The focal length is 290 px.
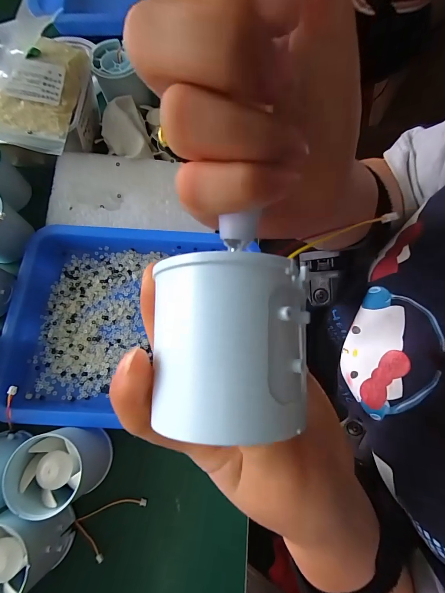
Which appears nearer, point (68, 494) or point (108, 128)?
point (68, 494)

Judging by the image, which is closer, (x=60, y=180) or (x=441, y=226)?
(x=441, y=226)

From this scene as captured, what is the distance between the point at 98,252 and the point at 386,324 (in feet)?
0.88

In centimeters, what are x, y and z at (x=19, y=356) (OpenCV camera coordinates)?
(-17.9, 5.4, 25.9)

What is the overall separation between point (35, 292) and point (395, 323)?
310 mm

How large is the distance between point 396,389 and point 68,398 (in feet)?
0.85

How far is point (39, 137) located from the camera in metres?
0.26

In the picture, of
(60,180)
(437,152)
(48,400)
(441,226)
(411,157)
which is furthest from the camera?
(60,180)

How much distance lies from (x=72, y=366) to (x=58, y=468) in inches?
3.31

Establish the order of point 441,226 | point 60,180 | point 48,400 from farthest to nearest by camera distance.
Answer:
point 60,180 → point 48,400 → point 441,226

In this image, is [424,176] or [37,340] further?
[37,340]

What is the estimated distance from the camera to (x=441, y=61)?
0.78 meters

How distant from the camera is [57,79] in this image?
0.27m

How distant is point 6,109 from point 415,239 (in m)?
0.35

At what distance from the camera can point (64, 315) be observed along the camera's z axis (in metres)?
0.28

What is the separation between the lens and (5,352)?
25.4 cm

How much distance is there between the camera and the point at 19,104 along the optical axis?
10.22 inches

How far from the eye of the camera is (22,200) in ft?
1.00

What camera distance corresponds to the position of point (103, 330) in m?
0.27

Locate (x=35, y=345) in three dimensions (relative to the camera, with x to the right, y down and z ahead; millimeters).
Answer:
(-171, 46, 267)

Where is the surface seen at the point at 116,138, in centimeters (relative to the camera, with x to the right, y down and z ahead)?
(-11.1, -16.4, 30.6)

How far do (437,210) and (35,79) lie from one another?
1.143 feet

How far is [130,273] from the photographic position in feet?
0.94
